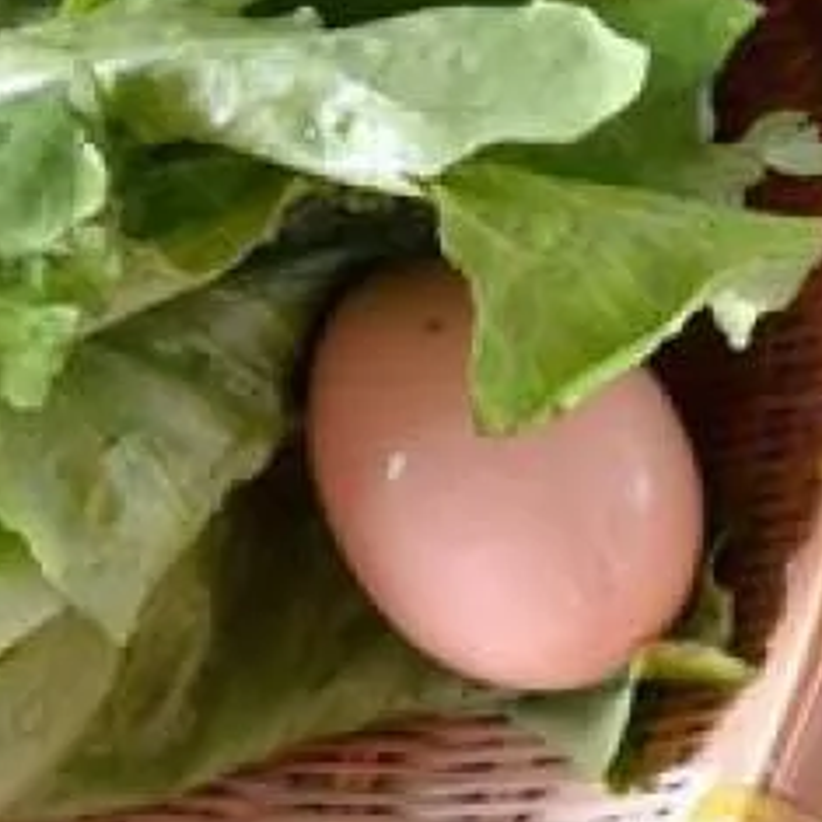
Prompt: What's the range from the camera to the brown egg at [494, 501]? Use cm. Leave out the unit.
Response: 52.3

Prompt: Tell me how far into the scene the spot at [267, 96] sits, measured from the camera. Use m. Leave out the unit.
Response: 0.486

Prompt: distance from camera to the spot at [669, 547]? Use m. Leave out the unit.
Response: 0.536

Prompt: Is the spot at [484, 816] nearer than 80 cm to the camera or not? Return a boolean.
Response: True

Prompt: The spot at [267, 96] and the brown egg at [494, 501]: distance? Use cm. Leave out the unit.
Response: 6.7

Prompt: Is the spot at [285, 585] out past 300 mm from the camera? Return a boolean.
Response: True

